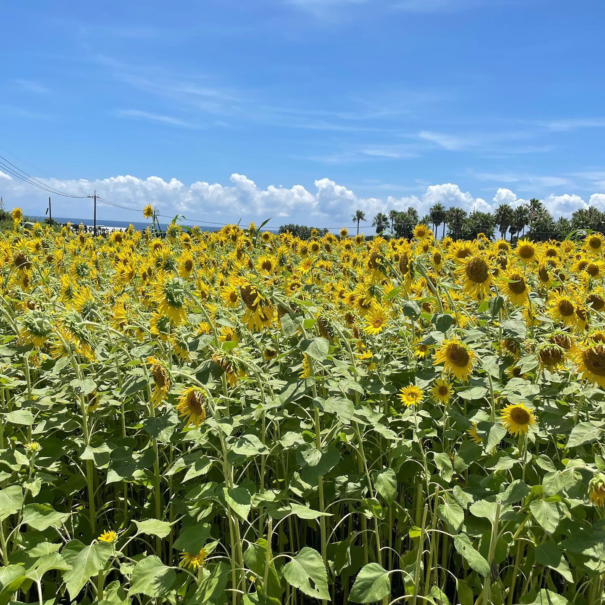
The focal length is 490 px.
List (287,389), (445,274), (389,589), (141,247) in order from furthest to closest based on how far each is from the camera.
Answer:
1. (141,247)
2. (445,274)
3. (287,389)
4. (389,589)

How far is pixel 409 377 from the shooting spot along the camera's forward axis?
9.79 feet

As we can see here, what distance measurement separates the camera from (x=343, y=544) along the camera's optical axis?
232 centimetres

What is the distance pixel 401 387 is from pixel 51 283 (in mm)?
3599

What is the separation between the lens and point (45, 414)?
292 centimetres

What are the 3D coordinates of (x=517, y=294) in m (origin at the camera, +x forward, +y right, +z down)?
(3.01, 1.32, -0.05)

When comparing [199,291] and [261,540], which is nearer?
[261,540]

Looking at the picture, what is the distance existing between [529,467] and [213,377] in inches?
62.1

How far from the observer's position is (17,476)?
2.63 m

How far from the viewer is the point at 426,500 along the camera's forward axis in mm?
2520

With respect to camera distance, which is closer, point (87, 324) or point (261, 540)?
point (261, 540)

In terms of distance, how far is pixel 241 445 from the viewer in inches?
76.2

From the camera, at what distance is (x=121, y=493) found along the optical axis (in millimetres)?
3084

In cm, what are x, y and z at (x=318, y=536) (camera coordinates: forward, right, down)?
(293, 10, 139)

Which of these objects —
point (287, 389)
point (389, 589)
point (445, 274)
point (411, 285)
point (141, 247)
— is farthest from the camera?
point (141, 247)

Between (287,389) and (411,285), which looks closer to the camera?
(287,389)

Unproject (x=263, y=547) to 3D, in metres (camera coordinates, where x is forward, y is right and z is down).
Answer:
(1.98, -0.16, 0.99)

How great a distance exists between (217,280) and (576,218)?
6228 centimetres

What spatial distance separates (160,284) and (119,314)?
0.87 m

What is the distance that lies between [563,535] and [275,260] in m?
3.11

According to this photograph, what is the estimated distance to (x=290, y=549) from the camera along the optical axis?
2.84 meters

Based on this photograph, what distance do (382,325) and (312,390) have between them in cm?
72

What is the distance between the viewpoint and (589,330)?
279 centimetres
